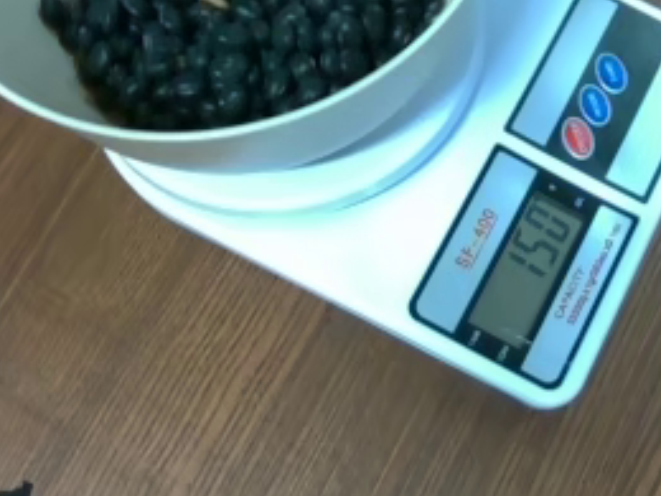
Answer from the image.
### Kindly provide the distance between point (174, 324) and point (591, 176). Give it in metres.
They're about 0.156 m apart.

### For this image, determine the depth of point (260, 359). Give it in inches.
About 11.6 in from the camera.

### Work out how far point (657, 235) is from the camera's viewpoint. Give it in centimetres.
Depth: 28.7 cm.

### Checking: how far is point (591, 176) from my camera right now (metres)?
Maybe 0.278 m.

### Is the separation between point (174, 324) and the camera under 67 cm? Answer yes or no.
yes

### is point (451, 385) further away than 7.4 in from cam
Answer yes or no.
yes

